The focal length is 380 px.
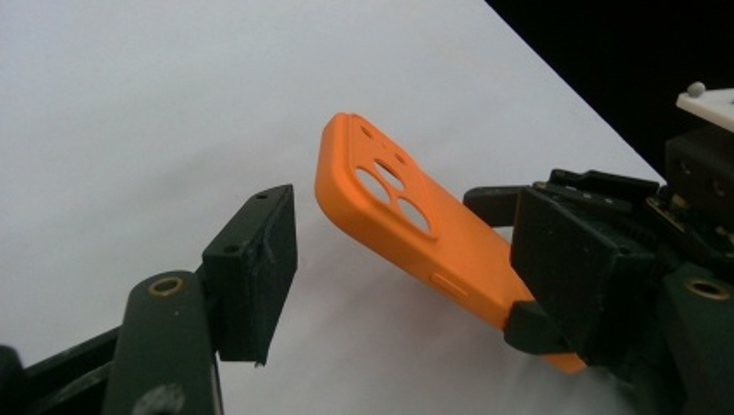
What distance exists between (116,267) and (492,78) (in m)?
0.365

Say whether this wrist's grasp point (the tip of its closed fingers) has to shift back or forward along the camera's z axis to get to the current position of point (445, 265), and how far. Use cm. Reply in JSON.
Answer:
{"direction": "forward", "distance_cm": 2.0}

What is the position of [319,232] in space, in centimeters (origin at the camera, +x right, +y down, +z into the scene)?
(-2.9, 1.5, 23.3)

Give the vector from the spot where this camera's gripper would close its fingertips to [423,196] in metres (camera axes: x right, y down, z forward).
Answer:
(0.014, -0.007, 0.050)

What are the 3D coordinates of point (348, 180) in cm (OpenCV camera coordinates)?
(-0.6, -0.9, 12.0)

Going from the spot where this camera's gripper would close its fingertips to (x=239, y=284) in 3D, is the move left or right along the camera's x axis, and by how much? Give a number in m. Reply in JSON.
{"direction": "left", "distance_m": 0.033}

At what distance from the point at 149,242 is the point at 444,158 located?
8.50 inches

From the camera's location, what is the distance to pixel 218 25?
278 mm

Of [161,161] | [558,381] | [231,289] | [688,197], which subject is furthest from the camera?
[558,381]

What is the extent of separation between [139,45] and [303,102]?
111mm

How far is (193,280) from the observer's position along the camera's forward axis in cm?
7.0

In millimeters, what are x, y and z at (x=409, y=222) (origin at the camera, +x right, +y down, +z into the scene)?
(15, 5, 130)

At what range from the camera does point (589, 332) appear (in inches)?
2.87

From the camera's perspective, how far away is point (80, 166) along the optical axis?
0.196 metres

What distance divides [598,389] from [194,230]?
0.284 metres

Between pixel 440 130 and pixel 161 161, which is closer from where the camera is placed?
pixel 161 161

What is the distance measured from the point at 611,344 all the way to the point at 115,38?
0.300 m

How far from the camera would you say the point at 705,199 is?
16.8 cm

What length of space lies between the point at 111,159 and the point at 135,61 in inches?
2.98

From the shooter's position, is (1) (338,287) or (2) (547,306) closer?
(2) (547,306)

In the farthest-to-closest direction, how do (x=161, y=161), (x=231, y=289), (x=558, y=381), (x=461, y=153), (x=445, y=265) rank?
1. (x=461, y=153)
2. (x=558, y=381)
3. (x=161, y=161)
4. (x=445, y=265)
5. (x=231, y=289)

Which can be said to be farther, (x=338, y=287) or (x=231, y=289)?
(x=338, y=287)

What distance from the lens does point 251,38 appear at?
284mm

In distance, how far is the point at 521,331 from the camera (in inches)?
5.47

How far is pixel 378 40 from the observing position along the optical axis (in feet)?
1.127

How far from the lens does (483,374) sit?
0.758ft

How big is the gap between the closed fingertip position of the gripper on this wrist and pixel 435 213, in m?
0.050
